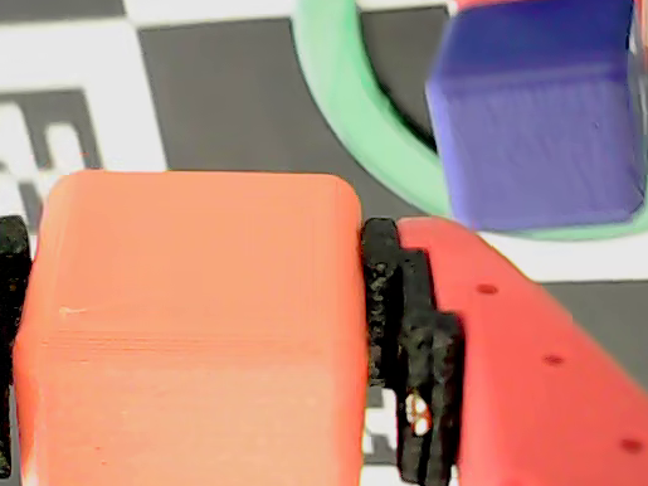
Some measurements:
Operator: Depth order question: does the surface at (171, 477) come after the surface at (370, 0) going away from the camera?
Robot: no
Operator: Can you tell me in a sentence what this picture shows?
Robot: An orange block sits between two black gripper pads above a black-and-white patterned surface, with a purple-blue block, a green ring and a red piece with dark spots nearby.
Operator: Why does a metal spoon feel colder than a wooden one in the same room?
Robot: Metal conducts heat away from your hand faster than wood does.
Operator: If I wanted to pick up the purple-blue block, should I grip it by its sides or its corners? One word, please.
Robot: Sides
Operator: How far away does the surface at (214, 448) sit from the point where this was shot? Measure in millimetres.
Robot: 110 mm
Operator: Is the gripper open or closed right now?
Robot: It is closed around an orange block.
